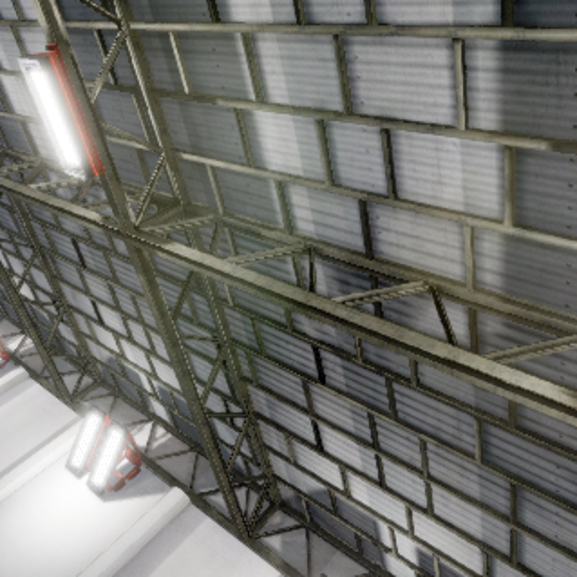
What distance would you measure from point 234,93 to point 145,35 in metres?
1.76

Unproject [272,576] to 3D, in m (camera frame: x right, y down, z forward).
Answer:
(-0.19, 5.67, 12.55)

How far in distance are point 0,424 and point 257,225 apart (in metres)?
13.1

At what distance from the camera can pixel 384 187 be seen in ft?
21.1

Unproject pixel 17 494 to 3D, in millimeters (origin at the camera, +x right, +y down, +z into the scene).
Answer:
(-6385, 4863, 15974)

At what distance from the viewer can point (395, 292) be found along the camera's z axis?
258 inches

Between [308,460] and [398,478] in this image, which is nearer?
[398,478]

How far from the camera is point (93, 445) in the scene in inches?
623

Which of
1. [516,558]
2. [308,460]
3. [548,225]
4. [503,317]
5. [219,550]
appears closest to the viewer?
[548,225]

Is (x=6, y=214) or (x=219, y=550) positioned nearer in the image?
(x=219, y=550)

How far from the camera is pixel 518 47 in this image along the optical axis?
4443 mm

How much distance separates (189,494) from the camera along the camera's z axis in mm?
14670

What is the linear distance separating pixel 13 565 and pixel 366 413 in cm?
945

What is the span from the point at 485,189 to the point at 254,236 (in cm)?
393

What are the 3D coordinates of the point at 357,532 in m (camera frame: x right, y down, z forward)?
(1.44, 4.67, 11.80)

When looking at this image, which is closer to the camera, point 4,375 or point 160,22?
point 160,22

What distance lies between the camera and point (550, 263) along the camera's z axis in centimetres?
538

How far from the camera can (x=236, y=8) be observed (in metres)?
6.56

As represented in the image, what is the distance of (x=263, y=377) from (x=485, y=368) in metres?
6.42

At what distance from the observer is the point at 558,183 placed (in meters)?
4.86

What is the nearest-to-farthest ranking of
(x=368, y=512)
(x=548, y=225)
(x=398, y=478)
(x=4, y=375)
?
(x=548, y=225)
(x=398, y=478)
(x=368, y=512)
(x=4, y=375)

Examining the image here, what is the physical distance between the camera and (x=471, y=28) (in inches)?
180

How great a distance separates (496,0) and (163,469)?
13.7 meters
